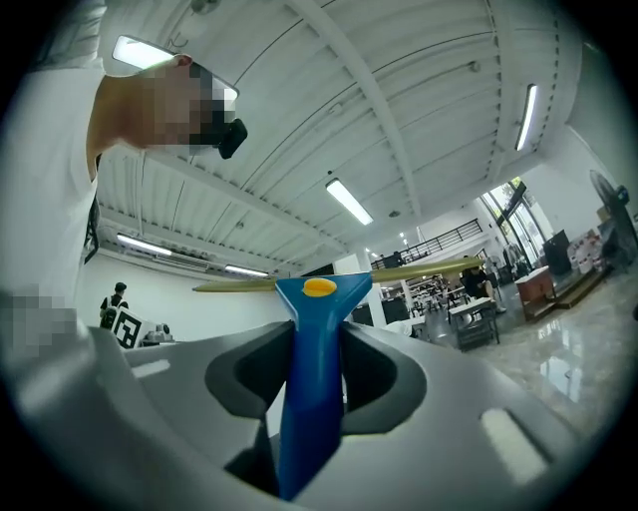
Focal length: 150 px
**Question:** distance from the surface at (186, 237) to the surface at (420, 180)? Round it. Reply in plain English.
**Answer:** About 456 cm, straight-line.

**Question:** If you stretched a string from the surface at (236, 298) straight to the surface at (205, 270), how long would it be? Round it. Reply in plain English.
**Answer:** 130 cm

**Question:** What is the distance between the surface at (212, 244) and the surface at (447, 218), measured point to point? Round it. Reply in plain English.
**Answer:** roughly 771 cm

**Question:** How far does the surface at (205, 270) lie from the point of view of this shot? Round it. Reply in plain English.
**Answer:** It's 367 cm away.

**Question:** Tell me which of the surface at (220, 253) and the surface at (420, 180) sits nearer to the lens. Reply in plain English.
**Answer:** That's the surface at (420, 180).

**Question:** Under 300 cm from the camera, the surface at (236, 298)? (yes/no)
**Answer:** No.

